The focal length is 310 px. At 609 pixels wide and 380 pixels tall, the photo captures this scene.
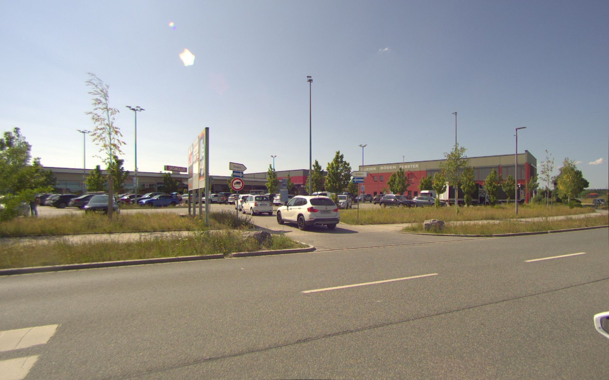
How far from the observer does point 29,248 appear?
283 inches

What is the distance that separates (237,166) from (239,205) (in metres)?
13.9

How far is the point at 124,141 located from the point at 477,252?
48.9 feet

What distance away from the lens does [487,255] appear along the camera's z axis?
8256 mm

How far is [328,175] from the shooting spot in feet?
86.1

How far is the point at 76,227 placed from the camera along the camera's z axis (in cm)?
1197

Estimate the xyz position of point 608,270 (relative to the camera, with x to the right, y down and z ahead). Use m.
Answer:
(6.11, 1.53, 6.32)

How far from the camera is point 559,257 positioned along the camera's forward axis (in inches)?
305

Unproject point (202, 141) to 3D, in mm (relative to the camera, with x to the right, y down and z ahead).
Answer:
(-4984, -2332, 14863)

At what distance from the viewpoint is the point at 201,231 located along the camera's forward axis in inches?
366

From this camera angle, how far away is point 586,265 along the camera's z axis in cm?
684

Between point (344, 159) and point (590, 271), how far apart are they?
20.2m

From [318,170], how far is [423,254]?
34714 mm

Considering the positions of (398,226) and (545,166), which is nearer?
(398,226)

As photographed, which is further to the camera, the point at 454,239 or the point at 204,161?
the point at 204,161

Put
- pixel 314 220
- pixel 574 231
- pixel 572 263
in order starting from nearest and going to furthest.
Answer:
pixel 572 263 < pixel 314 220 < pixel 574 231

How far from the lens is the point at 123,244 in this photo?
8868mm

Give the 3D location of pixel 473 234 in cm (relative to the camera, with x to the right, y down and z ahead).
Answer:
(702, 171, 1320)

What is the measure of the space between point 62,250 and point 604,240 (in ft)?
55.1

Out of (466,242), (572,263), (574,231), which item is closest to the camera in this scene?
(572,263)

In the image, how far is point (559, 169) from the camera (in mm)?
45111

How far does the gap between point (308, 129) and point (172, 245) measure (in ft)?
60.6

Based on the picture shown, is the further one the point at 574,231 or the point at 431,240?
the point at 574,231
